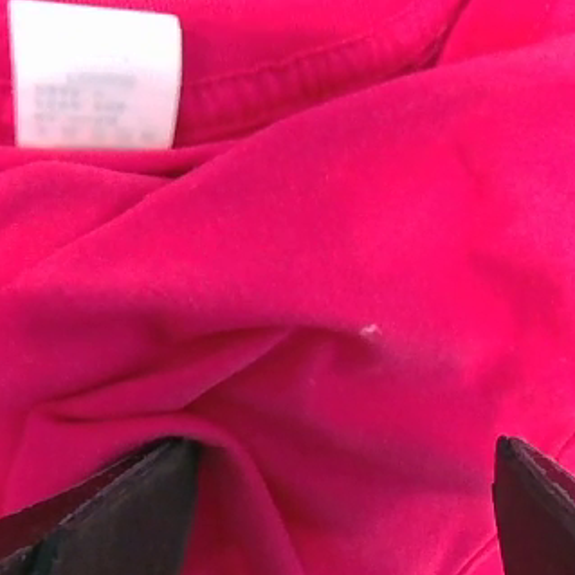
Query: In the camera view, which way is the red cloth @ (x=384, y=262) from the white label: left or right?
Result: right
Query: Would the white label be too wide for fingers opened to 0.04 meters? Write 1 for yes and 0 for no.
Result: 0
Query: To get the white label onto the red cloth @ (x=384, y=262), is the required image direction down or up?
Result: down
